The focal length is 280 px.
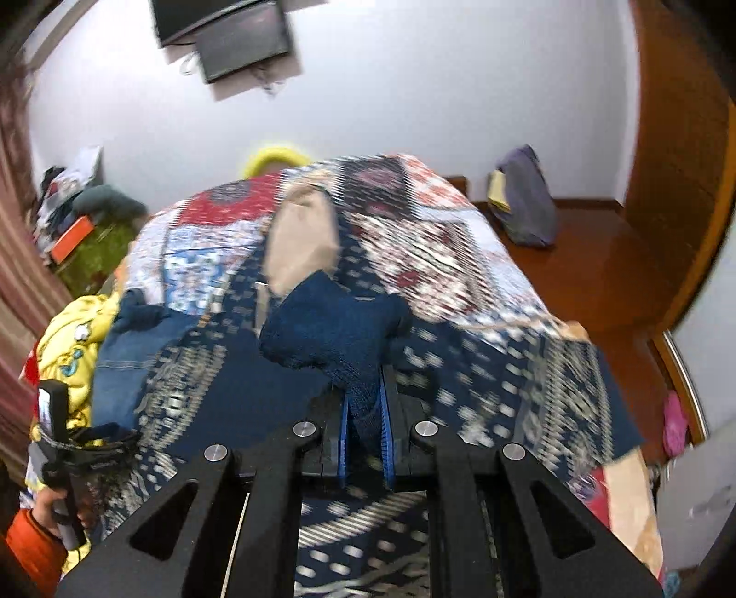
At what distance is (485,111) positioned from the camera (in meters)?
0.978

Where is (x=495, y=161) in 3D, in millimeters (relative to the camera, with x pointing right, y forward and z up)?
(681, 1164, 725)

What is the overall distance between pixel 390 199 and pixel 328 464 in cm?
49.8

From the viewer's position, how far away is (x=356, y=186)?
0.492 meters

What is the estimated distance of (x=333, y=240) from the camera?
373mm

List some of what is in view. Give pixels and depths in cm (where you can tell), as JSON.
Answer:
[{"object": "navy garment", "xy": [335, 331]}, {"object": "screen", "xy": [229, 32]}, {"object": "purple bag", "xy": [525, 202], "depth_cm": 104.8}, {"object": "patchwork bedspread", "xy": [441, 239], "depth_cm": 44.6}]

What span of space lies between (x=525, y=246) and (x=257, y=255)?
1197 millimetres

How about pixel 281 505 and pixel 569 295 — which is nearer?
pixel 281 505

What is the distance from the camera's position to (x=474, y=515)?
0.046 m

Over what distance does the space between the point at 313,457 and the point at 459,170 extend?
56.74 inches

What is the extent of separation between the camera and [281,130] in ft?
3.469

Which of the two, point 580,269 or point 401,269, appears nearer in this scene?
point 401,269

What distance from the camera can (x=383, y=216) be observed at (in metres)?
0.472

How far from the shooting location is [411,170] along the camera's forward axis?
57.0 centimetres

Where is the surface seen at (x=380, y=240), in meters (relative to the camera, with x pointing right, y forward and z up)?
(0.035, 0.443, 0.106)

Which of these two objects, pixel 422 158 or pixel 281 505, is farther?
pixel 422 158

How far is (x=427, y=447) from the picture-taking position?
0.237ft
